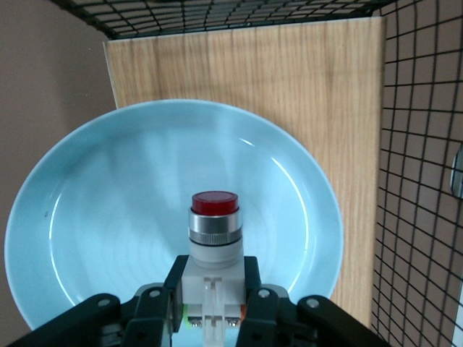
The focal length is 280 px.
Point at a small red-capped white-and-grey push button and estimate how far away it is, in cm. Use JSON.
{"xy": [214, 212], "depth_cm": 13.3}
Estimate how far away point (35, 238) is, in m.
0.149
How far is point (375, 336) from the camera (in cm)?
9.2
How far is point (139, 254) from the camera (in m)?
0.172
